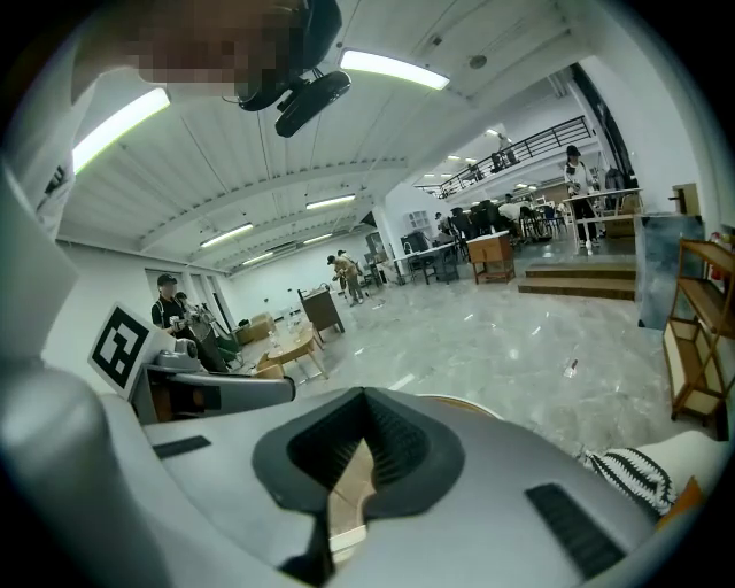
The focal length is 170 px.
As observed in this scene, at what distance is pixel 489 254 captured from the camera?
224.8 cm

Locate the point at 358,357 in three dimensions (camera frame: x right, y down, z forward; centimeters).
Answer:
(-9.0, 62.6, 184.7)

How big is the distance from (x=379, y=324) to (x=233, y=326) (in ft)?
15.21

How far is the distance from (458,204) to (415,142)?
2629mm

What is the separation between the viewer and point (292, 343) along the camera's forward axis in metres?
1.56

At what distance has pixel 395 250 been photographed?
4.64 m

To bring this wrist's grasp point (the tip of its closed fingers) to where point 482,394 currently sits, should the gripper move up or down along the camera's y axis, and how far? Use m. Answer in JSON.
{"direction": "down", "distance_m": 0.506}

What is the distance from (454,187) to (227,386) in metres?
5.80

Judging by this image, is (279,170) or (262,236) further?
(262,236)

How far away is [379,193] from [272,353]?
4.63 meters

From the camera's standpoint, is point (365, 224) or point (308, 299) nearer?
point (308, 299)

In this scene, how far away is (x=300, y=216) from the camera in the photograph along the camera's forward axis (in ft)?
13.07

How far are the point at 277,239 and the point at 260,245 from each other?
549 millimetres

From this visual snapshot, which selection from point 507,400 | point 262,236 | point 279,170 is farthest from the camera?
point 262,236

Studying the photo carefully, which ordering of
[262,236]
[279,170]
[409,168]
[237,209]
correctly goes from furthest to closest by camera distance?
[262,236] > [409,168] > [237,209] > [279,170]

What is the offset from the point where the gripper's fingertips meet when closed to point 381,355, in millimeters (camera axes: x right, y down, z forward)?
(157, 509, 1623)

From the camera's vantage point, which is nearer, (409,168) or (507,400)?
(507,400)

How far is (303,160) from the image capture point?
2.16m

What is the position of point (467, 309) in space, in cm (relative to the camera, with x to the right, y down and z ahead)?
(123.7, 11.0, 195.9)

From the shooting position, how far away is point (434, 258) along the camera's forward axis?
12.274 feet

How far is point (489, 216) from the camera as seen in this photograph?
8.618ft

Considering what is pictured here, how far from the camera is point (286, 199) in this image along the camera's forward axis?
3126mm

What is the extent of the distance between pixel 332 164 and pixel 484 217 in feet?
9.64

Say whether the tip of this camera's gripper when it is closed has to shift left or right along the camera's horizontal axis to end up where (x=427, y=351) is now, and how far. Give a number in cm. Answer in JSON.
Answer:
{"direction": "right", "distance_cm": 55.7}

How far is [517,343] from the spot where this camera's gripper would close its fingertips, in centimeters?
154.4

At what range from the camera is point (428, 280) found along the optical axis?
4.11m

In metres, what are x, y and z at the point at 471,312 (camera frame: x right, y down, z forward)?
(1.215, 0.144, 1.848)
